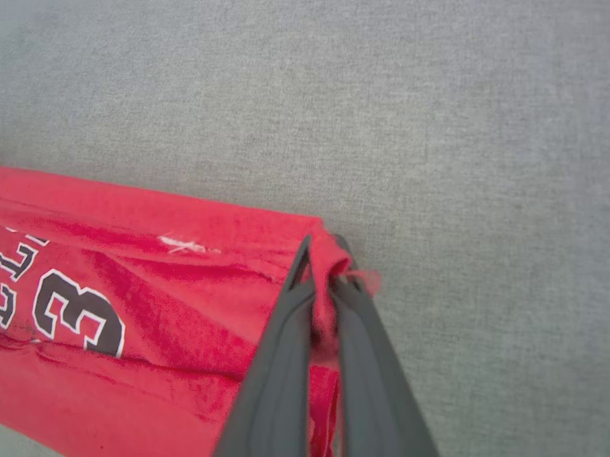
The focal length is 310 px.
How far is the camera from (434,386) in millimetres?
146

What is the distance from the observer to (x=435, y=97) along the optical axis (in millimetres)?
174

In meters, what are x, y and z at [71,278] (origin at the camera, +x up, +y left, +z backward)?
(-0.034, 0.157, -0.213)

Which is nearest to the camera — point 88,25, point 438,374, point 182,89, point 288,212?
point 438,374

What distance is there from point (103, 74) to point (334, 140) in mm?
210

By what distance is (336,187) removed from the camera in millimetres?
176

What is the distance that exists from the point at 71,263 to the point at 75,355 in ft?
0.198

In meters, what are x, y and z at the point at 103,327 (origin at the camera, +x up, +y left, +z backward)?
(-0.062, 0.126, -0.199)

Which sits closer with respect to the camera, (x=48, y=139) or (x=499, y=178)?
(x=499, y=178)

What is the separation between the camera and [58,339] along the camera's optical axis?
0.686 ft

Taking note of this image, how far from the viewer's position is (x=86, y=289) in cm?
20.8

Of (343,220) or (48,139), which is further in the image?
(48,139)

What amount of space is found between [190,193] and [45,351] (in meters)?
0.141

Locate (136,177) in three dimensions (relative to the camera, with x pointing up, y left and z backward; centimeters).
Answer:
(3.5, 11.4, -21.5)

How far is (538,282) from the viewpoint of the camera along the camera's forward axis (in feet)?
0.465

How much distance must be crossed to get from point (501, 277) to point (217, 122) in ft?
0.625

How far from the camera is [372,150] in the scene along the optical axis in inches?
6.92

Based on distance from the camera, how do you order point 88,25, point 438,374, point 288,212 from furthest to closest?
point 88,25 > point 288,212 > point 438,374

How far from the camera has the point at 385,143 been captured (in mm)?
175

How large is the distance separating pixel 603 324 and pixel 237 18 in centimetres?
29.5

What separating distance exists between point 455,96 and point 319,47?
94mm

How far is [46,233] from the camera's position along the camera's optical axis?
0.218 metres

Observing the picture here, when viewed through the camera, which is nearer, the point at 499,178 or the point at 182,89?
the point at 499,178
